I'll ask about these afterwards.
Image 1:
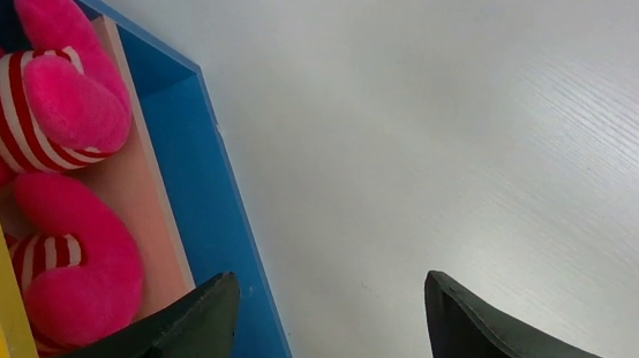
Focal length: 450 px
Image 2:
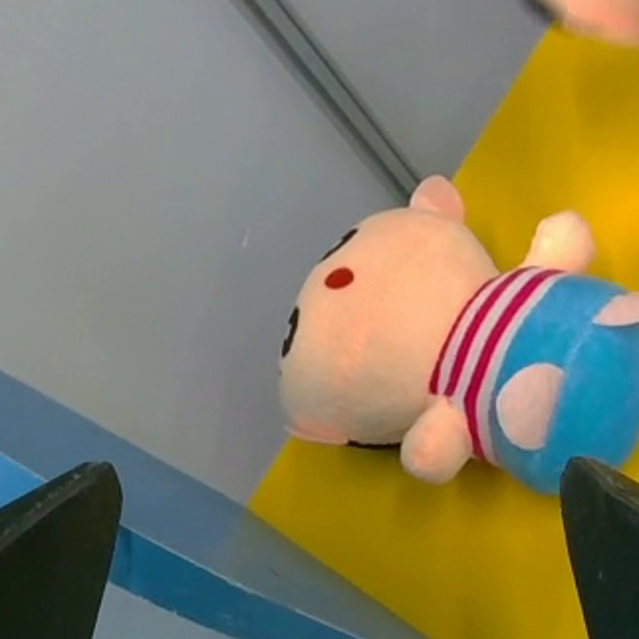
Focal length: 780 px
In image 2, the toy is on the right.
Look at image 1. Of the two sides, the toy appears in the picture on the left.
